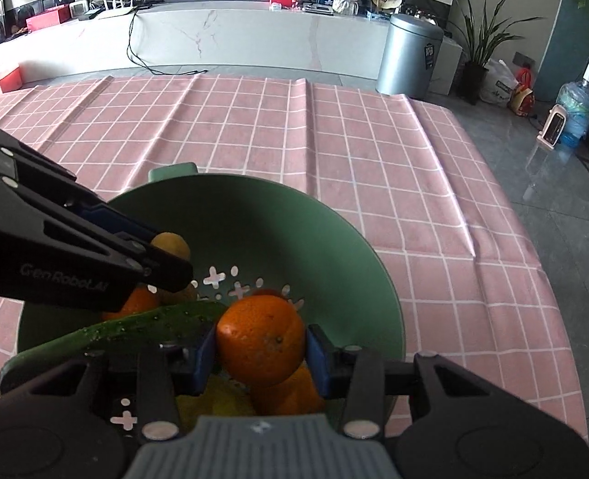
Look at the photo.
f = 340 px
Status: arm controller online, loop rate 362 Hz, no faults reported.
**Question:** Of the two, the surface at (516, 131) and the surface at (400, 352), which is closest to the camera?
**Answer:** the surface at (400, 352)

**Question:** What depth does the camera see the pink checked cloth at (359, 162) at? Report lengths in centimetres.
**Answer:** 38 centimetres

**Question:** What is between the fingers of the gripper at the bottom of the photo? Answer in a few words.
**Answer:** A round orange fruit

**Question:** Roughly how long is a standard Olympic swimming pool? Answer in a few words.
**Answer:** 50 metres

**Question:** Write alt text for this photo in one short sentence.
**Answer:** Robot grippers reach into a green bowl of produce on a pink checked cloth.

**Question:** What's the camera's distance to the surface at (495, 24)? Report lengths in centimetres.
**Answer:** 139 centimetres

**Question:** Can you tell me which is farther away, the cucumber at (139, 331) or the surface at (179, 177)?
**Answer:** the surface at (179, 177)

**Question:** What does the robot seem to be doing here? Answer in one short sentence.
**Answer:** It seems to be moving fruit or vegetables into or out of a colander.

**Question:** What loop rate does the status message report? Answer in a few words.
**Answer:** 362 Hz

